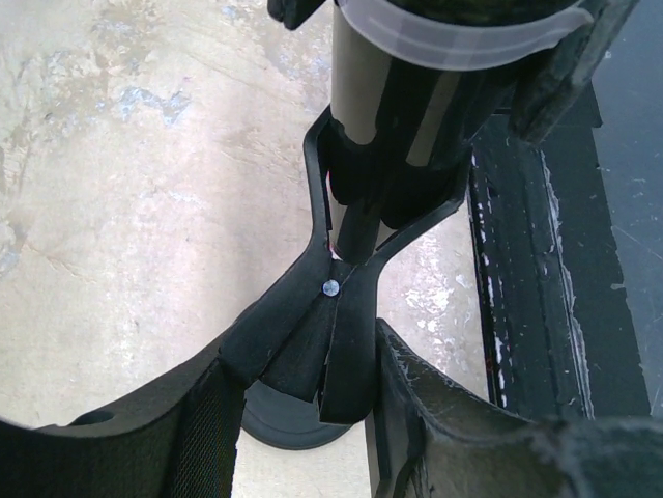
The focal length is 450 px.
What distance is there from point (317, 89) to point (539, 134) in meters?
0.350

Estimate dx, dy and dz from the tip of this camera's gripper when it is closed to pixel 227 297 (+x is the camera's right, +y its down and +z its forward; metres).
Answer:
(-0.071, 0.009, 0.183)

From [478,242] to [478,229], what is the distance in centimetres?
1.1

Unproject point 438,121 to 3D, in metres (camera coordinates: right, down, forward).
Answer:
(0.019, -0.022, 0.077)

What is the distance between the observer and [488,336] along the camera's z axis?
1.106 ft

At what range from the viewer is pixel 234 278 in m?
0.335

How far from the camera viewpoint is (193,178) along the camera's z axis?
357mm

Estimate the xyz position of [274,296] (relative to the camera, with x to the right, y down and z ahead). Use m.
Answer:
(-0.014, 0.011, 0.108)

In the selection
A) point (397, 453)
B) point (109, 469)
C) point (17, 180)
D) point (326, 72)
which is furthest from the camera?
point (326, 72)

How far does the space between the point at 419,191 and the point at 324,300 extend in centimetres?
3.4

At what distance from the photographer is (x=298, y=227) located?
1.152 ft

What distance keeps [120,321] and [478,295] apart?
10.58 inches

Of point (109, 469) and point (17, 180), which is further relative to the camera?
point (17, 180)

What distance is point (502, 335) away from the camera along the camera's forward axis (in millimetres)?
334

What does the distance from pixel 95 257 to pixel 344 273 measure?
285 mm

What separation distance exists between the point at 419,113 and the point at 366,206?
3.3cm

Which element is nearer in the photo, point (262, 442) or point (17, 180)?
point (262, 442)

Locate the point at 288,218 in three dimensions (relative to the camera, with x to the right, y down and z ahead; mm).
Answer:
(-34, -24, 353)

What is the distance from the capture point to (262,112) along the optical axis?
1.247 ft

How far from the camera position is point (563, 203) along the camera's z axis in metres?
0.368

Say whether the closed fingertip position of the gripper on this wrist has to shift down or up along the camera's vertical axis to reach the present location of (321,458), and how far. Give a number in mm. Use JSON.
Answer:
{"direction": "down", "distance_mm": 116}

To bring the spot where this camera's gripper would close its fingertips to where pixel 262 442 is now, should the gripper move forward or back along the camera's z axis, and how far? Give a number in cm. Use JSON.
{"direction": "forward", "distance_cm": 14.8}

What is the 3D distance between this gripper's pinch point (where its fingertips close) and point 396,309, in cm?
19.9

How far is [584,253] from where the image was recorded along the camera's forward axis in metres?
0.355

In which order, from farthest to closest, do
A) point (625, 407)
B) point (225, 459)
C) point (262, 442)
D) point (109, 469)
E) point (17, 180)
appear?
point (17, 180)
point (625, 407)
point (262, 442)
point (225, 459)
point (109, 469)

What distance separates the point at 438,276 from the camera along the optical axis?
1.142ft

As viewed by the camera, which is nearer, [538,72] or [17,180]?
[538,72]
